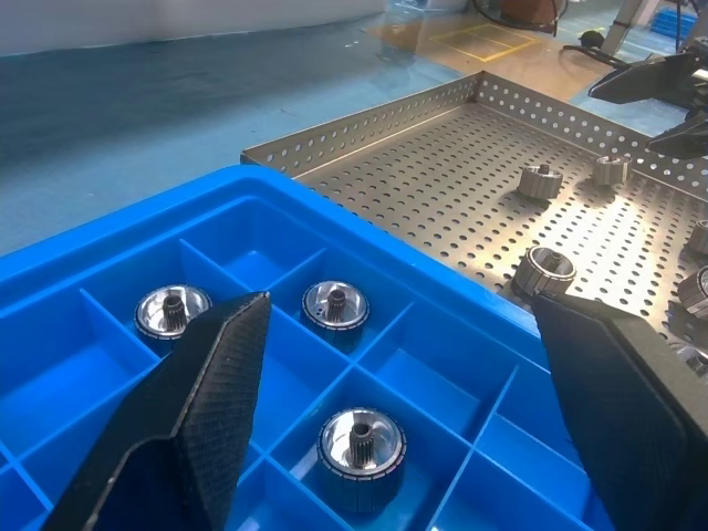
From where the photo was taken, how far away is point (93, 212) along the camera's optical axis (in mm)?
290

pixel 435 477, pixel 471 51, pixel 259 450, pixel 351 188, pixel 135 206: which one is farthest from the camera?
pixel 471 51

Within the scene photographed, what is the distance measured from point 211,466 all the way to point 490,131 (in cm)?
52.6

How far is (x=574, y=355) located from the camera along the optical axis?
84mm

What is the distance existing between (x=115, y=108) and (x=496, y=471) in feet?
1.428

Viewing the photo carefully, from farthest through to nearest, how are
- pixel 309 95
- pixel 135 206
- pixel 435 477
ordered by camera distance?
pixel 309 95
pixel 135 206
pixel 435 477

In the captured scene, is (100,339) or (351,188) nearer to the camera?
(100,339)

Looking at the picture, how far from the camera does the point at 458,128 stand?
0.505 m

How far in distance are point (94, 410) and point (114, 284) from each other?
65 mm

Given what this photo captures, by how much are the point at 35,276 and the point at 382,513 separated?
16.9 cm

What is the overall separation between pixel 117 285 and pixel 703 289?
0.374 m

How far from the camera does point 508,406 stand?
0.204m

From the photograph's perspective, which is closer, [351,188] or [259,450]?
[259,450]

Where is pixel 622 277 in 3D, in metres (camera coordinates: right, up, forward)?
(0.210, -0.007, 0.337)

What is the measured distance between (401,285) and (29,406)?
0.169m

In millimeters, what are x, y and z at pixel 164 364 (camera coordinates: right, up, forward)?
(-31, -16, 70)

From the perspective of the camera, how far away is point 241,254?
0.254 meters

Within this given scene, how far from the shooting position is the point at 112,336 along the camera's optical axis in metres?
0.184

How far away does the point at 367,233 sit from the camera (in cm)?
22.4

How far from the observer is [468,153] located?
460 mm

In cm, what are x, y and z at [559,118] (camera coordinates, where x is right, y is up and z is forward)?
(25.2, 18.6, 53.1)

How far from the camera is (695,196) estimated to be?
1.560 feet

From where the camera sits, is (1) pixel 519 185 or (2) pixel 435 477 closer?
(2) pixel 435 477
